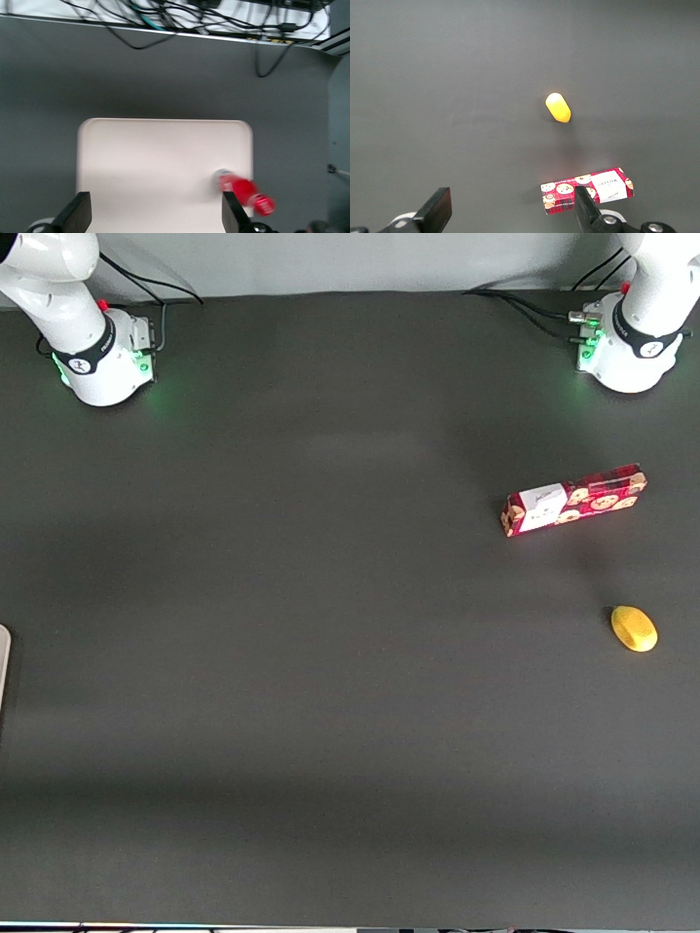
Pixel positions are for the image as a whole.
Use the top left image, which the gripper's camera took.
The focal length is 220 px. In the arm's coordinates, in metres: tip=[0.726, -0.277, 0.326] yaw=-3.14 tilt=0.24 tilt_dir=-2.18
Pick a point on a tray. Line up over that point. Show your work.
Tray: at (154, 165)
Going straight down, the gripper lands at: (144, 154)
Error right in the image: about 0.021 m
Error up in the image: about -0.025 m
Image right, in the arm's axes = (cos(yaw), sin(yaw)) = (cos(-3.14), sin(-3.14)) = (-1.000, -0.002)
Image up, in the arm's axes = (-sin(yaw), cos(yaw)) = (0.002, -1.000)
Move = error right * image right + error up * image up = 0.021 * (-1.000, -0.002) + (-0.025) * (0.002, -1.000) = (-0.021, 0.025) m
New position = tip + move = (0.726, -0.277) + (-0.021, 0.025) = (0.705, -0.252) m
Length of the move = sqrt((-0.021)^2 + 0.025^2) = 0.033 m
Already lined up (within 0.02 m)? 0.033 >= 0.02, so no
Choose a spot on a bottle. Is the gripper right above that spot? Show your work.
Bottle: at (243, 191)
Going straight down, the gripper lands at: (144, 154)
Error right in the image: about 0.171 m
Error up in the image: about -0.062 m
Image right, in the arm's axes = (cos(yaw), sin(yaw)) = (cos(-3.14), sin(-3.14)) = (-1.000, -0.002)
Image up, in the arm's axes = (-sin(yaw), cos(yaw)) = (0.002, -1.000)
Move = error right * image right + error up * image up = 0.171 * (-1.000, -0.002) + (-0.062) * (0.002, -1.000) = (-0.171, 0.062) m
New position = tip + move = (0.726, -0.277) + (-0.171, 0.062) = (0.555, -0.215) m
Length of the move = sqrt((-0.171)^2 + 0.062^2) = 0.182 m
Lined up (within 0.02 m)? 0.182 >= 0.02, so no
